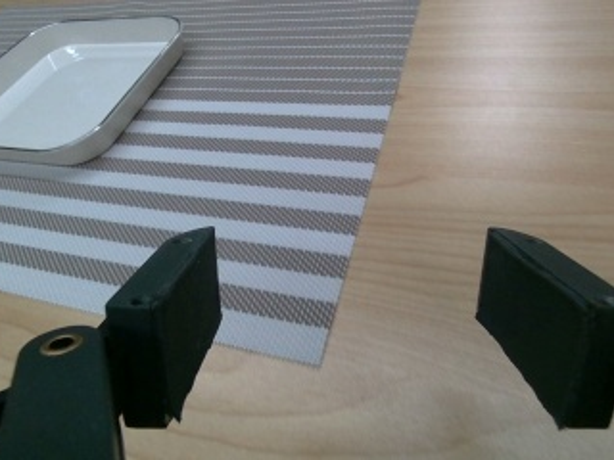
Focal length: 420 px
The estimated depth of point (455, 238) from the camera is 17 centimetres.
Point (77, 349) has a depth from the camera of 6 centimetres.
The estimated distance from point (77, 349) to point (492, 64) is 25 centimetres.
